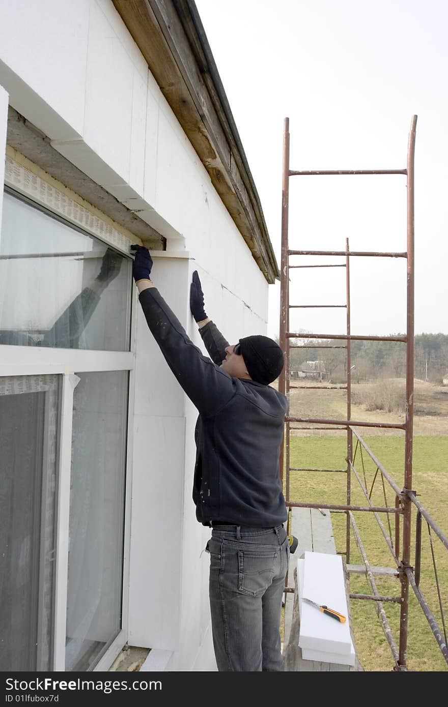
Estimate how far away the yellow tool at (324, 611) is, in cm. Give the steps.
Opposite edges: (302, 597), (345, 622)
Physical size across the view ≈ 28.8 cm
Size in the image = √((345 − 302)² + (622 − 597)²) = 50 px
Focal length ≈ 450 px
Distance from the camera = focal length × physical size / size in the image = 450 × 28.8 / 50 = 259.2 cm
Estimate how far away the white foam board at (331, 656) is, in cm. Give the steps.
Opposite edges: (301, 655), (355, 658)
Physical size across the view ≈ 28.3 cm
Size in the image = √((355 − 301)² + (658 − 655)²) = 54 px
Distance from the camera = focal length × physical size / size in the image = 450 × 28.3 / 54 = 235.8 cm
